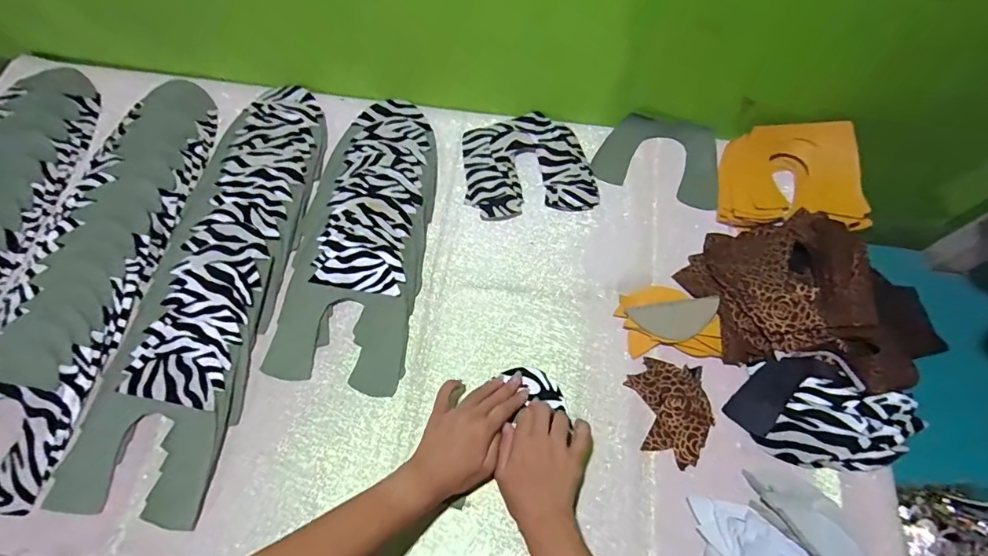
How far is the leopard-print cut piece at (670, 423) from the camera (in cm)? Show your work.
Endpoints: (684, 365), (684, 470)
Actual span ≈ 11.4 cm
Span in pixels = 470 − 365 = 105 px
Focal length ≈ 480 px
Distance = focal length × actual span ÷ span in pixels = 480 × 11.4 ÷ 105 = 52.1 cm
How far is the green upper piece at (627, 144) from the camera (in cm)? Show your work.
Endpoints: (590, 161), (717, 197)
Actual span ≈ 18.0 cm
Span in pixels = √((717 − 590)² + (197 − 161)²) = 132 px
Distance = focal length × actual span ÷ span in pixels = 480 × 18.0 ÷ 132 = 65.5 cm
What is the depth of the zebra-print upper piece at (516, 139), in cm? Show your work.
Endpoints: (464, 176), (595, 176)
Actual span ≈ 17.5 cm
Span in pixels = 595 − 464 = 131 px
Distance = focal length × actual span ÷ span in pixels = 480 × 17.5 ÷ 131 = 64.1 cm
